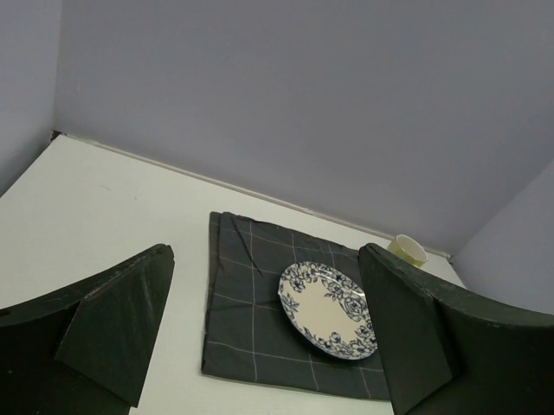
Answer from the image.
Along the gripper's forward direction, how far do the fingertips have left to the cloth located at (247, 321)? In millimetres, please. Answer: 122
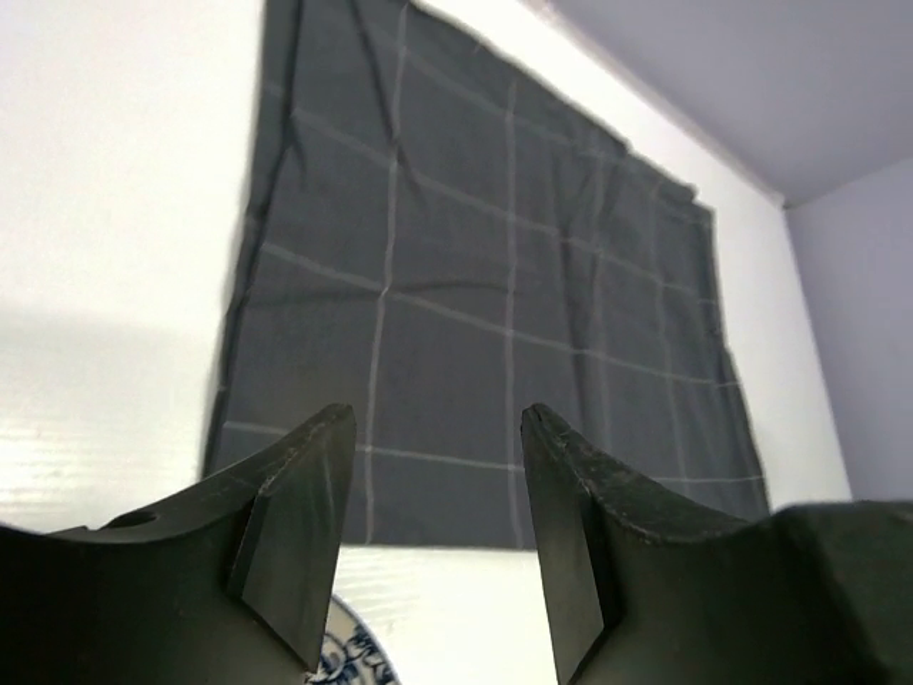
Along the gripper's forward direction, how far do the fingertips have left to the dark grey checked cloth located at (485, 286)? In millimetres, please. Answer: 182
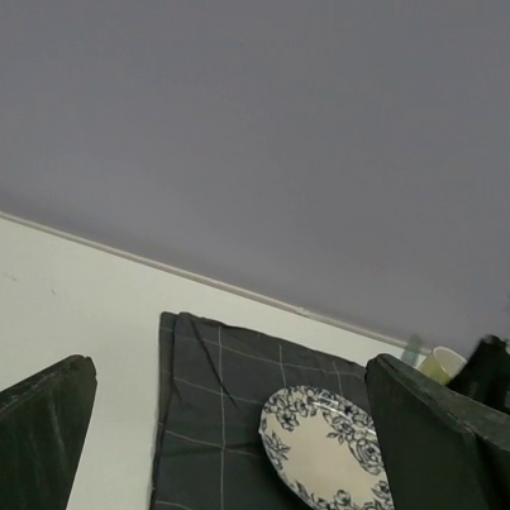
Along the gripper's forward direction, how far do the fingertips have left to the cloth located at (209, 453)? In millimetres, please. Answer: 141
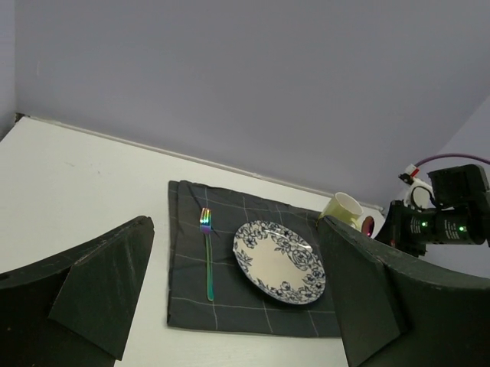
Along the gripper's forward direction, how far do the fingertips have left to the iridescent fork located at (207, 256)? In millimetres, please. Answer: 174
